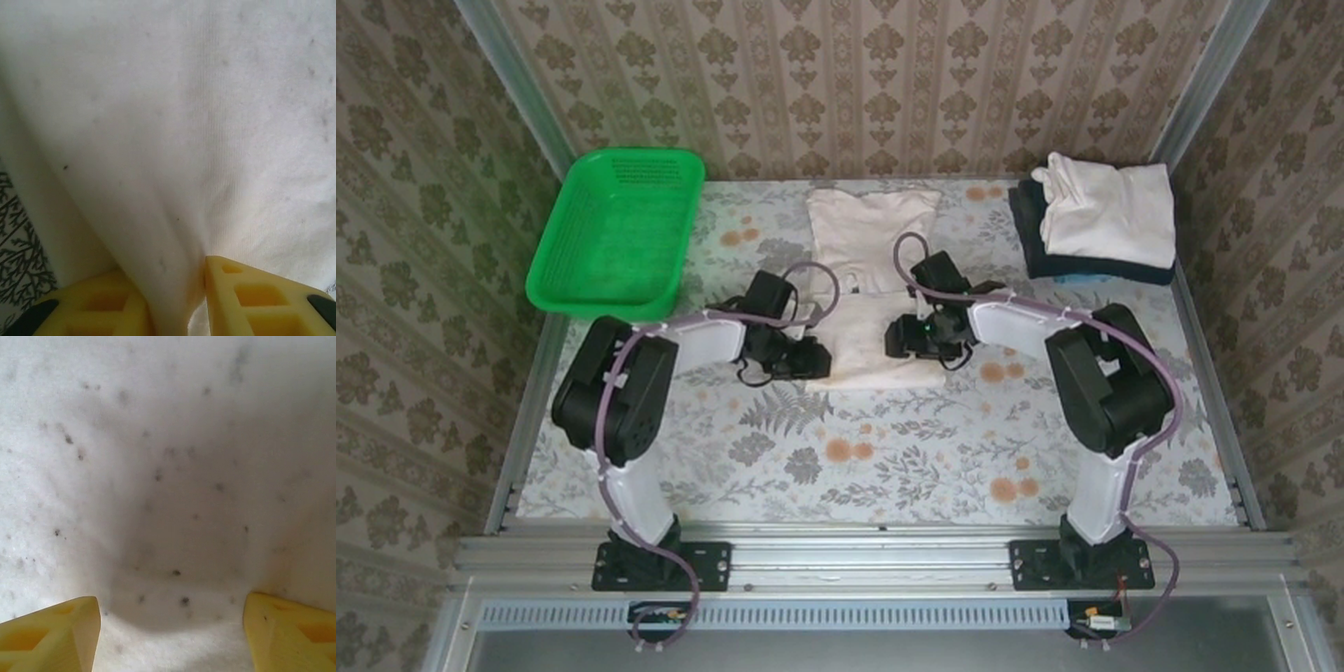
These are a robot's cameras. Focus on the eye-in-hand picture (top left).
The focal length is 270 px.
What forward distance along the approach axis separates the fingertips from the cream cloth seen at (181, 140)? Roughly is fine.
1 cm in the pointing direction.
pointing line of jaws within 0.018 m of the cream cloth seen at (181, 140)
no
